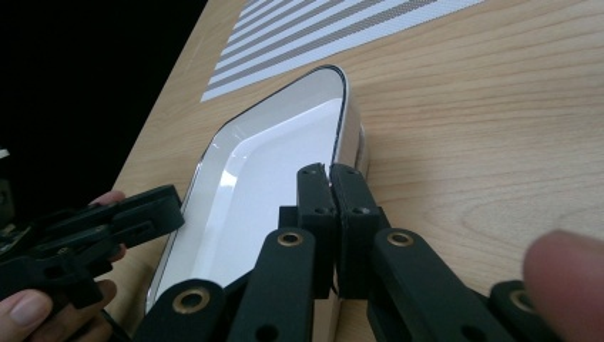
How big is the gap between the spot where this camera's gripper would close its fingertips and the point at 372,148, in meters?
0.070

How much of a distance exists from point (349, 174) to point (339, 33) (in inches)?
7.20

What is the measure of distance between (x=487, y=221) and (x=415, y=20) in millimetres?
136

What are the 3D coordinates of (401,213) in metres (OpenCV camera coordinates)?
(0.047, 0.020, 0.145)

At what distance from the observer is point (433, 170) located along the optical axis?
0.469ft

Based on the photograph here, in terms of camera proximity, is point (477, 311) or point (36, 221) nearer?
point (477, 311)

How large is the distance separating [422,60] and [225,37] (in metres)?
0.328

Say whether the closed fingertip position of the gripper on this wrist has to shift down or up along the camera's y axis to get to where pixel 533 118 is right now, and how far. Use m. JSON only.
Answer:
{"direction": "up", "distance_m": 0.027}

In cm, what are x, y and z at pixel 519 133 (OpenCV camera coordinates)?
(8.9, -1.5, 12.5)

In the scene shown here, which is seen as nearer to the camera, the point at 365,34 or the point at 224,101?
the point at 365,34

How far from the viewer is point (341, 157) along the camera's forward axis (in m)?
0.125

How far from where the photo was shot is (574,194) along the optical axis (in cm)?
10.5

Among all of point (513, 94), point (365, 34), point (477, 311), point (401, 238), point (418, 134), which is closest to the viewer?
point (477, 311)

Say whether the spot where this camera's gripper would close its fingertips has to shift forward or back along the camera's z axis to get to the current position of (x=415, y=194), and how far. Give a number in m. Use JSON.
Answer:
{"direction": "forward", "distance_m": 0.031}

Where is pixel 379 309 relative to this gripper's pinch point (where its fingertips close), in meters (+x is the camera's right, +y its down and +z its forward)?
(0.009, 0.026, -0.041)

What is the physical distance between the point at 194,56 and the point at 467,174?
1.533 feet

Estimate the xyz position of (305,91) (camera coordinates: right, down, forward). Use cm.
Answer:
(0.3, -4.8, 18.9)

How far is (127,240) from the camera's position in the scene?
0.197 m

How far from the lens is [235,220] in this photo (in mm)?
215

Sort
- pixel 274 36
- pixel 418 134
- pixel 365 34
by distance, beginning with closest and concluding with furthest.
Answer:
pixel 418 134, pixel 365 34, pixel 274 36

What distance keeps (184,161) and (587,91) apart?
12.70 inches

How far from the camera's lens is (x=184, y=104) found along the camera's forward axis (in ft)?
1.368

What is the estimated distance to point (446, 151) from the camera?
0.143 m

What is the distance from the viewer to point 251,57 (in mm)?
337

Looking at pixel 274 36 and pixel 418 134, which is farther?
pixel 274 36

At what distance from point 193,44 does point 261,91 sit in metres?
0.314

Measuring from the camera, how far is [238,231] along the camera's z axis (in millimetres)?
206
